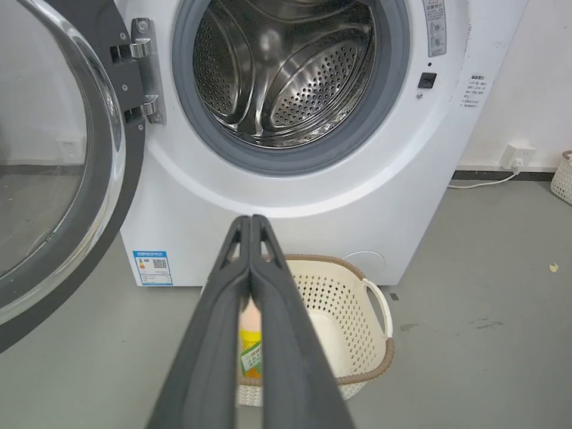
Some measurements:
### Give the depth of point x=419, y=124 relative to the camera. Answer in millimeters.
484 millimeters

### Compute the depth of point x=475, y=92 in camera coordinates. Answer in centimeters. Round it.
44 centimeters

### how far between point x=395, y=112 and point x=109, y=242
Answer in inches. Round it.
19 inches

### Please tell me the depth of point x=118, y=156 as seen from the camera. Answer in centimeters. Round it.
28 centimeters

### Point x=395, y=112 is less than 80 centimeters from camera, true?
yep

